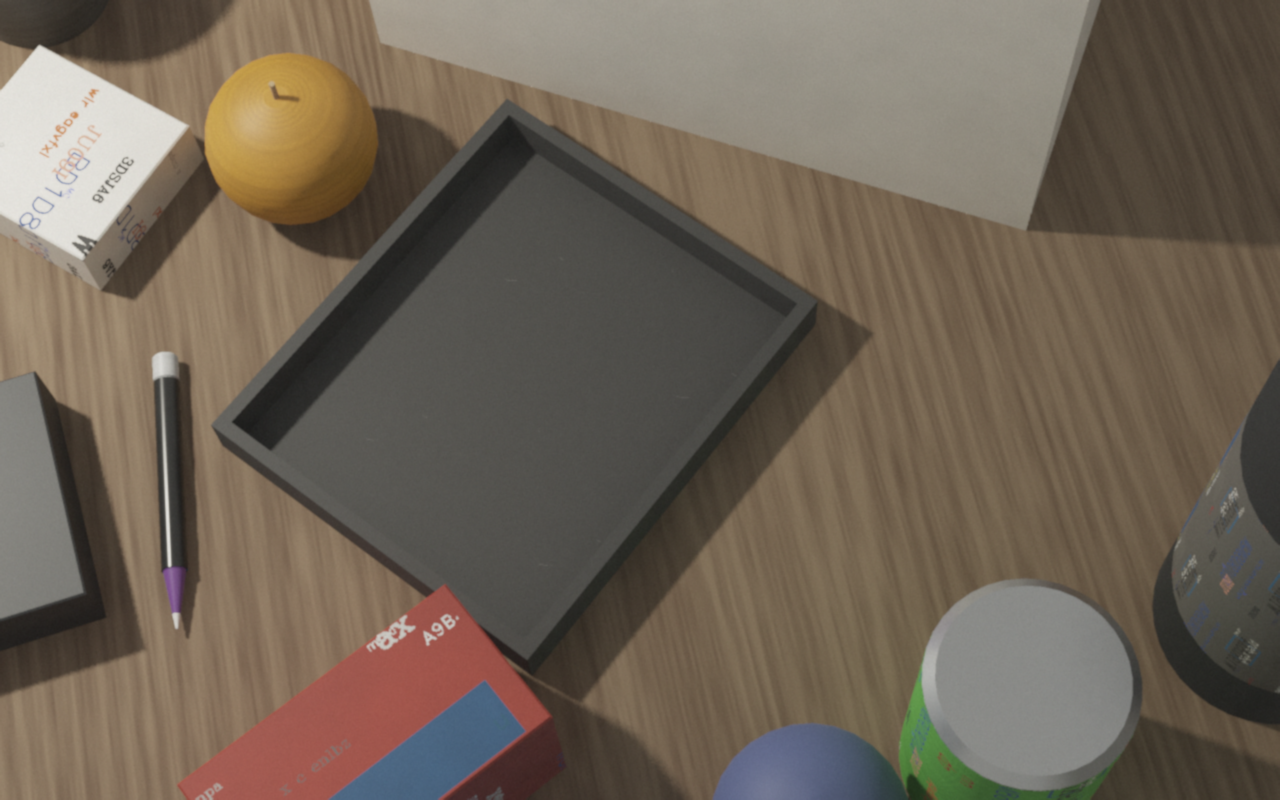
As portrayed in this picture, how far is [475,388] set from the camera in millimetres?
876

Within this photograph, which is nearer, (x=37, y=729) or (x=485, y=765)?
(x=485, y=765)

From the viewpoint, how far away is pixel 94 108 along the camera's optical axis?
908 mm

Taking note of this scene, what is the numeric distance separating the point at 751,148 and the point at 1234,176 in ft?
0.68

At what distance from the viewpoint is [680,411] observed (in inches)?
34.20

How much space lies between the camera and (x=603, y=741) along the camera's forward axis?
2.679 ft

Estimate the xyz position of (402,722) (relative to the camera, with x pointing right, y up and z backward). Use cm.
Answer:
(-8.4, -11.4, -74.7)

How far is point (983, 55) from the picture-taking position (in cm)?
79.7

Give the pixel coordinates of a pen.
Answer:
[170,478]

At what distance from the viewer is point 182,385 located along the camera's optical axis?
0.89 m

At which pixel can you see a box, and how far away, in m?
[85, 166], 0.896 m

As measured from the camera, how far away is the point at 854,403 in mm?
871

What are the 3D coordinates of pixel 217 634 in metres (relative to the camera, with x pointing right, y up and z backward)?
(-0.168, -0.094, -0.840)

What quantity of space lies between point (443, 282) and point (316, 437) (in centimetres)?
8.7

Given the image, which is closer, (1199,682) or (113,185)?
(1199,682)

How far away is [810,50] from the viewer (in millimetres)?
835

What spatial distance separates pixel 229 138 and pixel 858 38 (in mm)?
260

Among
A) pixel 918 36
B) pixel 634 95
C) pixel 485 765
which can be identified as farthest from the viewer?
pixel 634 95

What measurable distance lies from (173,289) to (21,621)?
16.3 centimetres
